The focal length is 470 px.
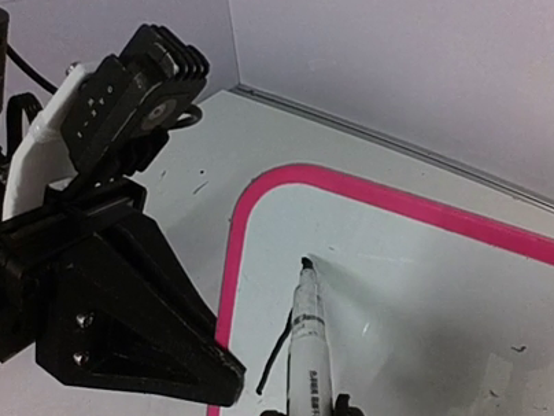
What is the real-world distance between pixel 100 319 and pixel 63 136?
7.0 centimetres

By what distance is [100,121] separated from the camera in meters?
0.14

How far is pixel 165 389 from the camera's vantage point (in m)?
0.17

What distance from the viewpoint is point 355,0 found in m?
0.56

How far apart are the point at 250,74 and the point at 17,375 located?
23.48 inches

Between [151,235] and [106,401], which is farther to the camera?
[106,401]

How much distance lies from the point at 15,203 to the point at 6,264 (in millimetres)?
27

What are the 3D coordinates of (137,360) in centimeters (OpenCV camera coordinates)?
(-5.7, 6.2, 18.0)

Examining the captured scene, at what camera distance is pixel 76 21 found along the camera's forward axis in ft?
1.78

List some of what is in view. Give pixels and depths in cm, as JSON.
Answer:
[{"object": "short black stroke", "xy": [269, 364], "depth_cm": 15.7}, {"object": "marker", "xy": [307, 356], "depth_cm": 9.9}]

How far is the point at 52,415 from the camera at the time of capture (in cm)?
35.8

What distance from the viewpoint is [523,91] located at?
46.5cm

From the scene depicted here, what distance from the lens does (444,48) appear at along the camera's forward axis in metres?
0.51

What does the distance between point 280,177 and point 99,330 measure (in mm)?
97

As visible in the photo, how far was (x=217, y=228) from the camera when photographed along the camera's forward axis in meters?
0.51

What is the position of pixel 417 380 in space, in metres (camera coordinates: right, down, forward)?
(0.040, 0.050, 0.127)

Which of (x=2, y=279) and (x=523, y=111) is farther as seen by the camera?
(x=523, y=111)

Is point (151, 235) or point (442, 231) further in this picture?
point (151, 235)
